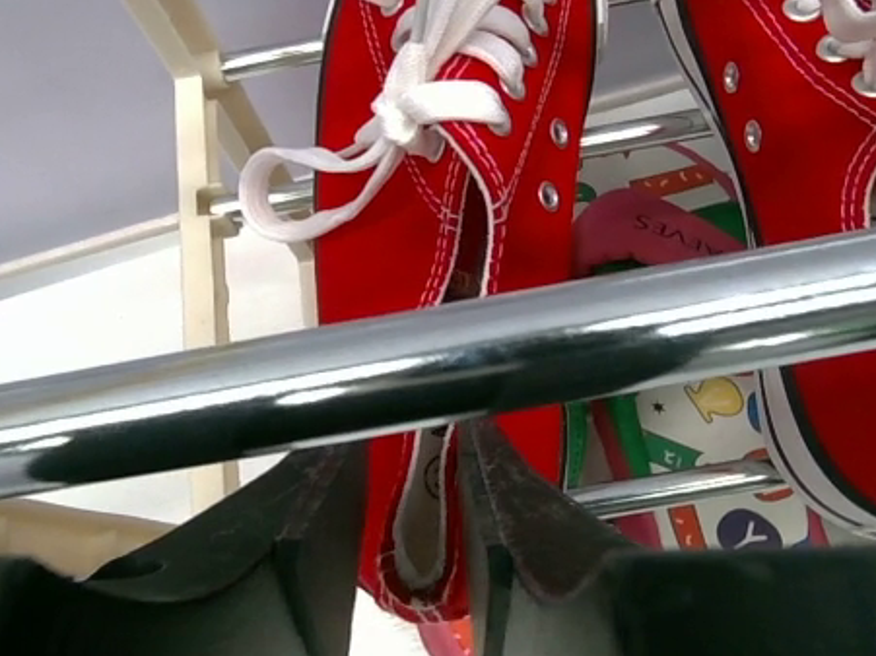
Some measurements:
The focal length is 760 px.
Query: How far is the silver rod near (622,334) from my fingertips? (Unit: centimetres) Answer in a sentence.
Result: Measured at the fingertips, my distance to the silver rod near (622,334) is 9.5 centimeters.
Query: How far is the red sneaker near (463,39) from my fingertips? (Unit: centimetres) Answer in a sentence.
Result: Measured at the fingertips, my distance to the red sneaker near (463,39) is 8.9 centimeters.
